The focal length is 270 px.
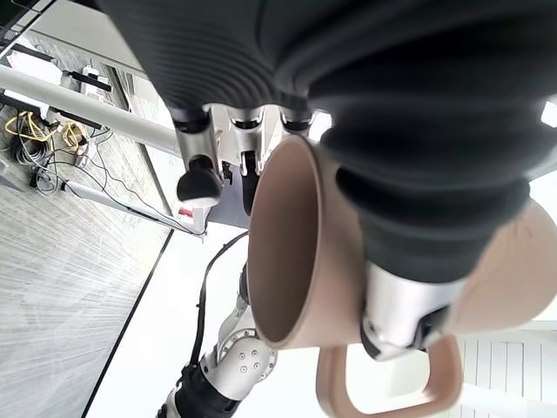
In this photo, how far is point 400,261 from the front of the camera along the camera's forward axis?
0.199 feet

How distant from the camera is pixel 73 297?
1.76m

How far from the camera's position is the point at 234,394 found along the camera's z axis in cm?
24.8

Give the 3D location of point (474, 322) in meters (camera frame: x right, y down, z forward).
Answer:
(0.067, 0.034, 0.096)

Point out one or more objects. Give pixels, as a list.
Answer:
- handle (383,402)
- mug (296,253)

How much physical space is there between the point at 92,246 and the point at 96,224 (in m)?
0.16

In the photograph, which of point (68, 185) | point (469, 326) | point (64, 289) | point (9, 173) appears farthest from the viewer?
point (64, 289)

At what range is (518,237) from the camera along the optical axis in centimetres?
9.0

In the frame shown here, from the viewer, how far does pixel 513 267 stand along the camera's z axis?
0.09 meters

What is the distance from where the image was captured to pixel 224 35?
0.06m

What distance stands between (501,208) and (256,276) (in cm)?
9.9

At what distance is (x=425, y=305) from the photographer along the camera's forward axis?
6.9cm

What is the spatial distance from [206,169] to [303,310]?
0.08 meters

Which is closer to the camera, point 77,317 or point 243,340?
point 243,340

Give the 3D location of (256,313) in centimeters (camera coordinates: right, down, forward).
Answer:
(-1.2, 3.8, 11.6)

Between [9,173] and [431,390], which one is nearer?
[431,390]

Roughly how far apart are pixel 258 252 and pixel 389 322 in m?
0.07

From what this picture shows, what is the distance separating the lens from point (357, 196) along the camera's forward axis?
6.0cm
